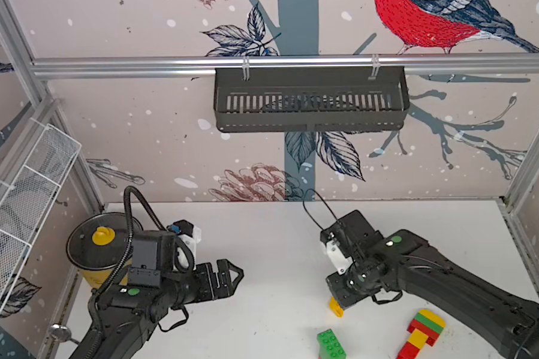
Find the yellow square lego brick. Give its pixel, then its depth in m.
(417, 337), 0.948 m
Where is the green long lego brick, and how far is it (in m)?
(436, 327), 0.955 m
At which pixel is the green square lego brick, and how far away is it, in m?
(330, 358), 0.847 m
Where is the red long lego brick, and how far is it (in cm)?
(431, 335), 93.9 cm
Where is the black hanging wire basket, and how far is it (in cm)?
(289, 98), 108.0 cm
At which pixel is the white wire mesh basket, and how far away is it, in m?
(14, 213), 0.919 m
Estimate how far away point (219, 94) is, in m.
0.954
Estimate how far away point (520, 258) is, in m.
1.127
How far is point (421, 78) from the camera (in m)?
1.003
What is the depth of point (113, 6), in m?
0.892
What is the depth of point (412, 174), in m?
1.208
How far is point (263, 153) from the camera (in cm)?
115.5
